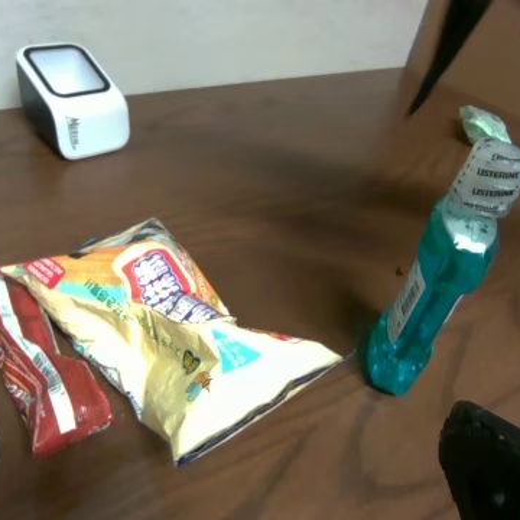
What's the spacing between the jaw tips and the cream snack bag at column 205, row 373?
15.0 cm.

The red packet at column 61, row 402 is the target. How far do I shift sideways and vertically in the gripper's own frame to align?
8.3 cm to the left; 11.0 cm down.

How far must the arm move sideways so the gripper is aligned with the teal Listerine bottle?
13.3 cm to the right.

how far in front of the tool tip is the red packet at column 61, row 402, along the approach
12.4 cm.

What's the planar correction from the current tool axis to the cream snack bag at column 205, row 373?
0.4 cm to the left; 8.7 cm down.

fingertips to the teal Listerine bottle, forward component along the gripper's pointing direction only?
16.0 cm.

